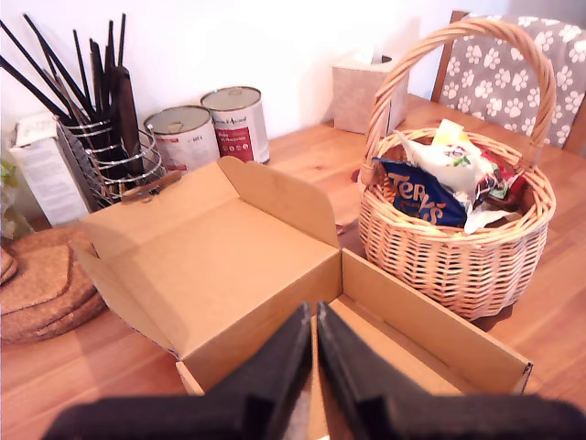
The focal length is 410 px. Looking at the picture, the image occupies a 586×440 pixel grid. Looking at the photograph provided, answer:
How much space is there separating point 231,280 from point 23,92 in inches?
16.36

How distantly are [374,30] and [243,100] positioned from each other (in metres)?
0.327

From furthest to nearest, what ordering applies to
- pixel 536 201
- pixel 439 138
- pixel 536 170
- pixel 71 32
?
pixel 71 32
pixel 439 138
pixel 536 170
pixel 536 201

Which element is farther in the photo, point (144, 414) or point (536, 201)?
point (536, 201)

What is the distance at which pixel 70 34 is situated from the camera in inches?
22.05

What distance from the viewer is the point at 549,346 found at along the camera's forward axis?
0.395 meters

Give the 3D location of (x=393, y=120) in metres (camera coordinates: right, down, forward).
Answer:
(0.175, -0.194, 0.772)

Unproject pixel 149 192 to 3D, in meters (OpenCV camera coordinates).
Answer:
(-0.195, -0.043, 0.541)

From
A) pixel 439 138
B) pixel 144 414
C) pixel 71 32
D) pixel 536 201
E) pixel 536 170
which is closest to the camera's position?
pixel 144 414

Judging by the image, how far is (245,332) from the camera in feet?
1.267

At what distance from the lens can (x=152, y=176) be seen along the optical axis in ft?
1.927

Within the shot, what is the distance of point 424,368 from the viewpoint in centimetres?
38.5

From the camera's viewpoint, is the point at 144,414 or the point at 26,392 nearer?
the point at 144,414

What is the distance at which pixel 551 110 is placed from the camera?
38.8cm

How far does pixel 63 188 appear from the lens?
0.554 meters

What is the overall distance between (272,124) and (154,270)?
0.432 metres

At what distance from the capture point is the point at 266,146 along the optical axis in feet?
2.363

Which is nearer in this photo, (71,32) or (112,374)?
(112,374)

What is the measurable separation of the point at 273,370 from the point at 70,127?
553 mm

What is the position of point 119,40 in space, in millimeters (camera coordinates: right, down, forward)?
(-253, -259, 587)

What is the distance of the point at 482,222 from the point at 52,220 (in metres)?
0.542

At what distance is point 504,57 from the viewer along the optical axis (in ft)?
2.384

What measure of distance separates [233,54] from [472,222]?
506 millimetres
